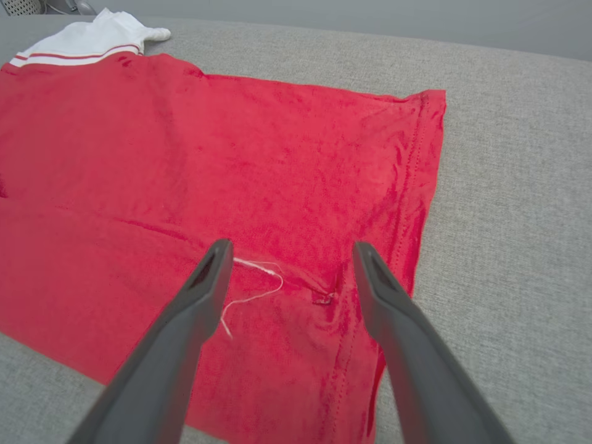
Query: For this image, determine the depth of point column 399, row 327. Give it in mm.
Result: 75 mm
Query: For this image, determine the depth of point column 423, row 424. Give it in mm.
Result: 59 mm
Query: For this image, determine the depth of point column 232, row 229. Give it in mm.
Result: 186 mm
Query: For this image, determine the depth of point column 385, row 113. Give it in mm.
Result: 220 mm
Query: For this image, determine the depth of point column 217, row 262. Give it in mm.
Result: 90 mm
Query: For this image, determine the depth of point column 250, row 389. Give it in mm.
Result: 148 mm
Query: What depth does the camera see point column 558, row 329 at? Give it in mm.
Result: 153 mm
